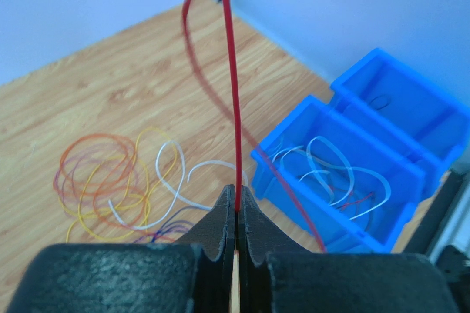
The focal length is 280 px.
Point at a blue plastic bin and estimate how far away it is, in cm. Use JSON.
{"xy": [388, 99], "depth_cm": 55.7}
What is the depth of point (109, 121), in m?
0.51
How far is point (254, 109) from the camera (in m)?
0.56
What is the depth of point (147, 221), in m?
0.43
